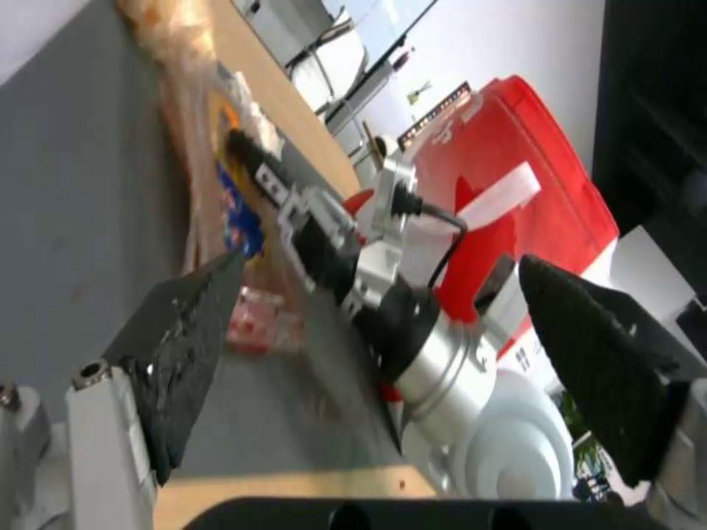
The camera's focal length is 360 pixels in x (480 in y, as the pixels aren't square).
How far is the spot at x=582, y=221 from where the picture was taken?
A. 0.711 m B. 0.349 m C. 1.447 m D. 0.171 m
B. 0.349 m
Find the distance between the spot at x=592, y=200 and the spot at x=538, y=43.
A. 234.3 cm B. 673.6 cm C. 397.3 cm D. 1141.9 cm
C. 397.3 cm
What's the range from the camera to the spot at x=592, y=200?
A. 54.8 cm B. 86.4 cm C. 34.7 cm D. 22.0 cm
C. 34.7 cm
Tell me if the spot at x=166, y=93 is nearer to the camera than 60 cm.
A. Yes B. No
A. Yes
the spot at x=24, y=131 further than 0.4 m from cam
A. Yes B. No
B. No
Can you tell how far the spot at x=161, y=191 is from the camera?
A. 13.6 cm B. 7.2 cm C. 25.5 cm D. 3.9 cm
C. 25.5 cm
